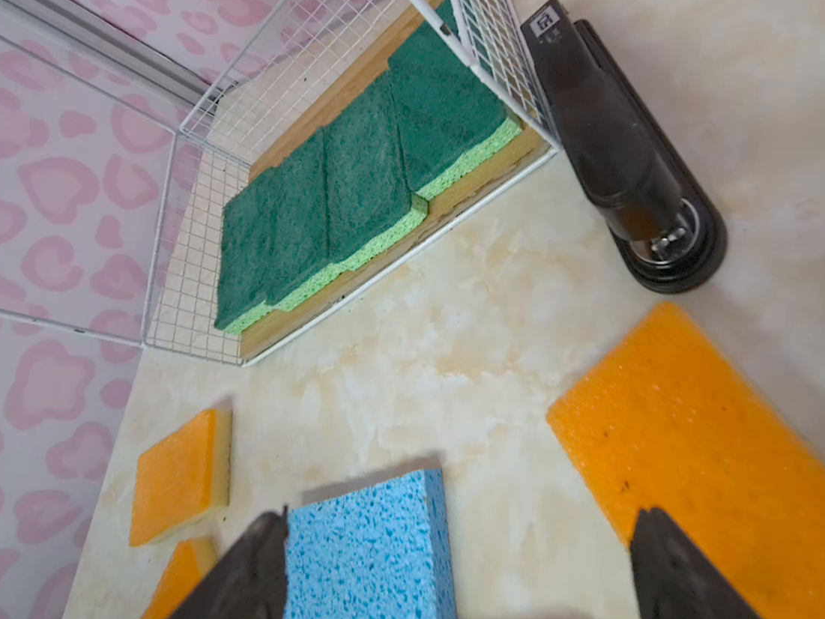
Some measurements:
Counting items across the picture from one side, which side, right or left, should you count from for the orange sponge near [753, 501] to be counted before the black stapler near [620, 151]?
right
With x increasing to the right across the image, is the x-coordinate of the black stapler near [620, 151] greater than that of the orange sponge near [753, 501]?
no
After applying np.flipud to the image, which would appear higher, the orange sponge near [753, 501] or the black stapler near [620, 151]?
the orange sponge
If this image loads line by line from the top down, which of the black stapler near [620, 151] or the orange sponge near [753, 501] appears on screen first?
the black stapler
